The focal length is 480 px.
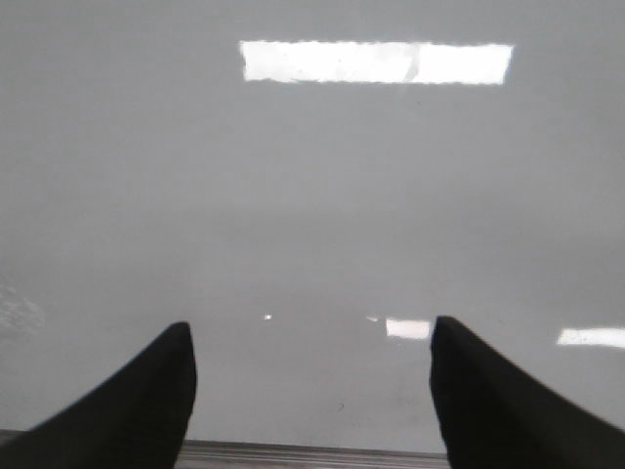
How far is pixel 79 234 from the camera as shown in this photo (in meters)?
0.32

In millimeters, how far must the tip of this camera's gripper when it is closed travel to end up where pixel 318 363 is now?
198

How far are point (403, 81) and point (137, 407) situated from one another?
0.29 meters

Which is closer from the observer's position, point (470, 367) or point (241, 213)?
point (470, 367)

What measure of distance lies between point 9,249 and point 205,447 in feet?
0.59

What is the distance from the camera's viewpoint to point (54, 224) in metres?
0.32

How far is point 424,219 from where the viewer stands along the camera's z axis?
31.5 centimetres

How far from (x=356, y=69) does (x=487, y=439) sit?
0.916 ft

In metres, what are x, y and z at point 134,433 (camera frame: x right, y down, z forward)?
(-0.029, 0.034, 0.078)

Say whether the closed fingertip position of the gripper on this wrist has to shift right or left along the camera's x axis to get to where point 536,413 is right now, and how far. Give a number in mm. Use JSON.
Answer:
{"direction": "right", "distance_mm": 34}

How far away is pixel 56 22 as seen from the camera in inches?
13.05

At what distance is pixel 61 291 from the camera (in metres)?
0.31

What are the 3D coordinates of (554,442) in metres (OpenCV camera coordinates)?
(0.033, 0.030, 0.067)

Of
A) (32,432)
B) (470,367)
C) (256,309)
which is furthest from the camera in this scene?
(256,309)

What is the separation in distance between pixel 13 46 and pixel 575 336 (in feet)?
1.38

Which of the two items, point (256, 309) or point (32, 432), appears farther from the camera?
point (256, 309)

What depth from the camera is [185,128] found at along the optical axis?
1.060ft

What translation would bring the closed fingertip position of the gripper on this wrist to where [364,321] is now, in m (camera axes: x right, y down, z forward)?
(0.031, 0.031, 0.191)

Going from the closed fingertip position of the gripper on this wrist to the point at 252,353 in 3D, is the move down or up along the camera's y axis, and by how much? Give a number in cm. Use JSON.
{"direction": "down", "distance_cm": 5.1}

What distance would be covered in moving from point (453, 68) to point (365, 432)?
24.4cm

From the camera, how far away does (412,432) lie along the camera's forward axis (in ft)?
0.99

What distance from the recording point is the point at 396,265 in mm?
312

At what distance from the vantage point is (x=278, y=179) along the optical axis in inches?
12.56

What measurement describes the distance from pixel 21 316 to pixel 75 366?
0.160 ft

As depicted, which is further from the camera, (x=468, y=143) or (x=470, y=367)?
(x=468, y=143)

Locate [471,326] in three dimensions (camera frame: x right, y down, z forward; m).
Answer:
(0.099, 0.066, 0.307)

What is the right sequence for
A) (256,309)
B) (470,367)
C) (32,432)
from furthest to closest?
1. (256,309)
2. (470,367)
3. (32,432)
